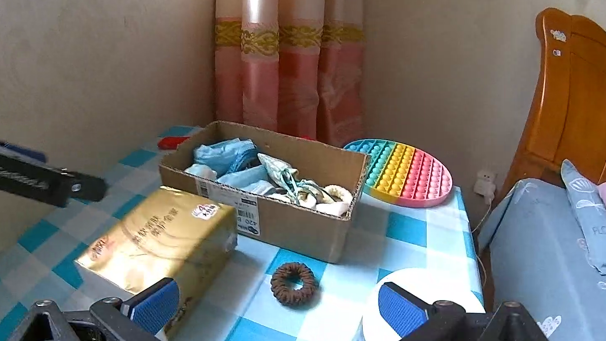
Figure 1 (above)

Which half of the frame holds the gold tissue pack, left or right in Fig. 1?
left
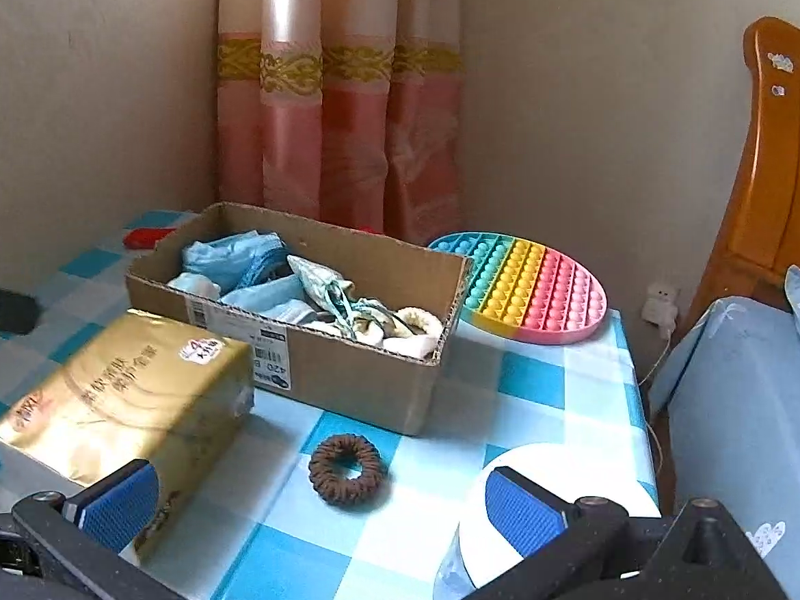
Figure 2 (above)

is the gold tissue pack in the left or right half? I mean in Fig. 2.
left
